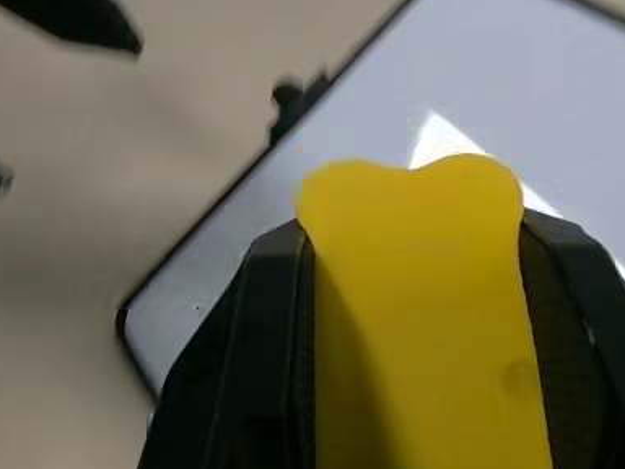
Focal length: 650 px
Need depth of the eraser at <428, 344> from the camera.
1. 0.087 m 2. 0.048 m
1. 0.087 m
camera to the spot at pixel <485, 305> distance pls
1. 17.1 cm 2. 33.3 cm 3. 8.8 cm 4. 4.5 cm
3. 8.8 cm
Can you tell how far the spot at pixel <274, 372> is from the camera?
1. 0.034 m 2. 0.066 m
2. 0.066 m
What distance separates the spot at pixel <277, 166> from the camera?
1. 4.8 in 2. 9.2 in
2. 9.2 in
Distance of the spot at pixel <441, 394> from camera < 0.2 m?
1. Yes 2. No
1. Yes
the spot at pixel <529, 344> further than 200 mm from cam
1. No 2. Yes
1. No
